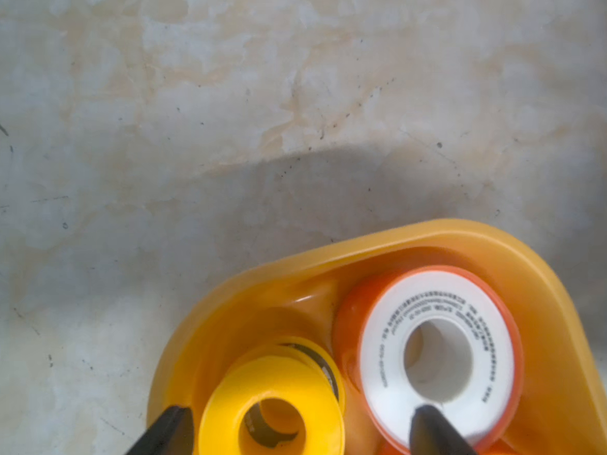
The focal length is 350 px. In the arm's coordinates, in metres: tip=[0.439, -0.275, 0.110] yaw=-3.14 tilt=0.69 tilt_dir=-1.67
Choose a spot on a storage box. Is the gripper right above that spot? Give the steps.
Storage box: at (541, 291)
Going straight down, the gripper lands at: (299, 384)
Gap right in the image ≈ 0.094 m
Gap up in the image ≈ 0.035 m
Image right, in the arm's axes = (cos(yaw), sin(yaw)) = (cos(-3.14), sin(-3.14)) = (-1.000, -0.002)
Image up, in the arm's axes = (-sin(yaw), cos(yaw)) = (0.002, -1.000)
Move = gap right * image right + gap up * image up = 0.094 * (-1.000, -0.002) + 0.035 * (0.002, -1.000) = (-0.094, -0.035) m
Goal = tip + move = (0.439, -0.275) + (-0.094, -0.035) = (0.345, -0.310) m
Distance to move = sqrt((-0.094)^2 + (-0.035)^2) = 0.100 m
Lined up (within 0.02 m)? 0.100 >= 0.02, so no
